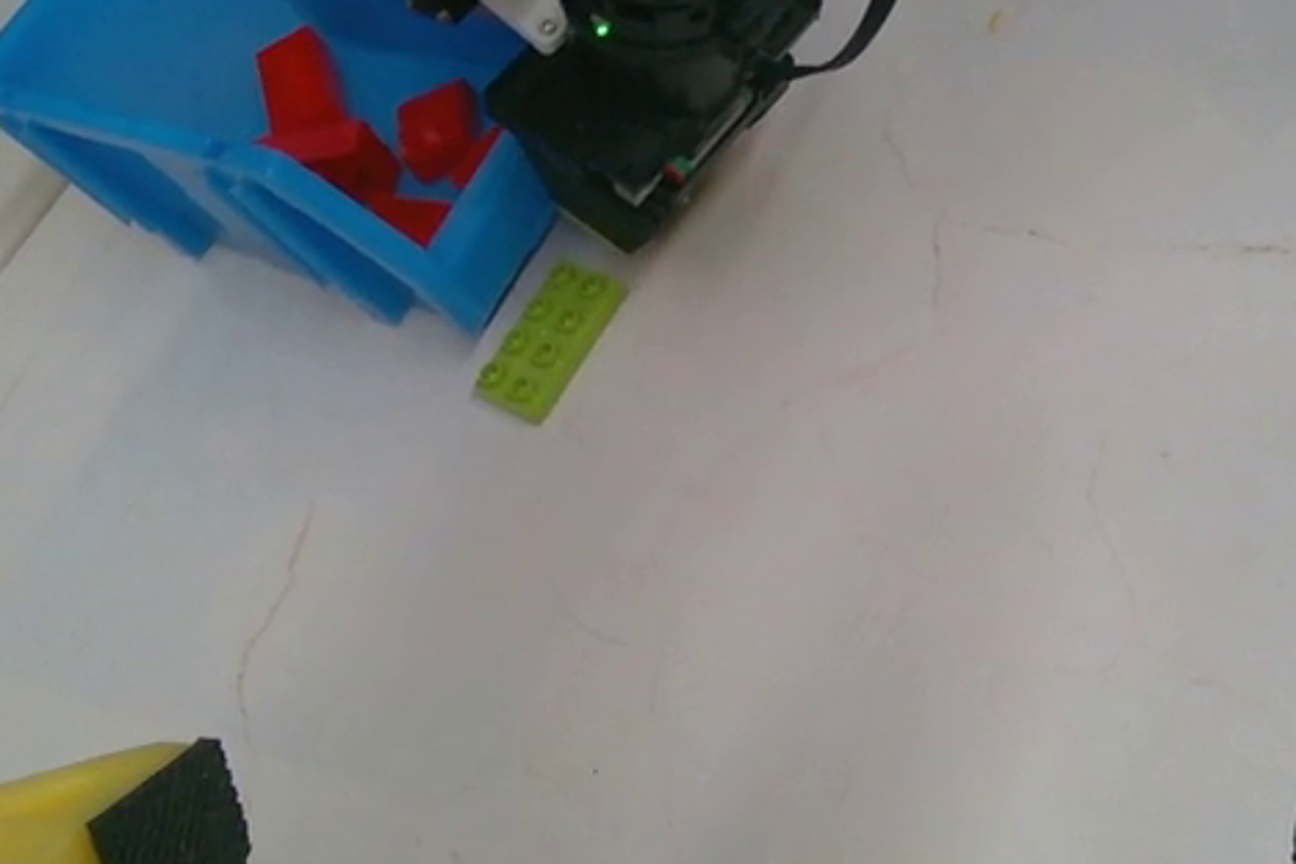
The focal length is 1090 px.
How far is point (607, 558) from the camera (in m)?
0.38
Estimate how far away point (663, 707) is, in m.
0.35
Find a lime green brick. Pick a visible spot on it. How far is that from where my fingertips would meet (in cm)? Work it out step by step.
Where the fingertips would meet: at (761, 797), depth ≈ 9.4 cm
Lime green brick: at (535, 364), depth ≈ 41.3 cm
Ahead = object depth − fingertip depth = 41.3 − 9.4 = 31.9 cm
Right of the fingertips ≈ -8.0 cm
Down from the fingertips ≈ -4.5 cm
Straight-line distance = √(ahead² + right² + down²) = √(31.9² + (-8.0)² + (-4.5)²) = 33.2 cm
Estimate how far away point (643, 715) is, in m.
0.35
